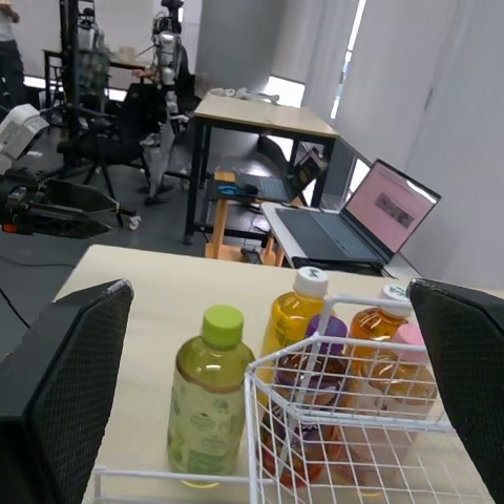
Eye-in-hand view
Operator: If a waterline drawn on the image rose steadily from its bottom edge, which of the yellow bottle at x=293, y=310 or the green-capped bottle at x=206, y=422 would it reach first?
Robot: the green-capped bottle
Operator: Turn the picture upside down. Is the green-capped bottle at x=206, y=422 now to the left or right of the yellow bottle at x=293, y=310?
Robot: right
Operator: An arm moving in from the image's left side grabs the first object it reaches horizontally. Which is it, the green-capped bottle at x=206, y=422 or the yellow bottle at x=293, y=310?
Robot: the green-capped bottle
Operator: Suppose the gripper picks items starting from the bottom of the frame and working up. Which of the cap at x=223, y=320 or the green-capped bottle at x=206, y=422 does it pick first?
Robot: the green-capped bottle
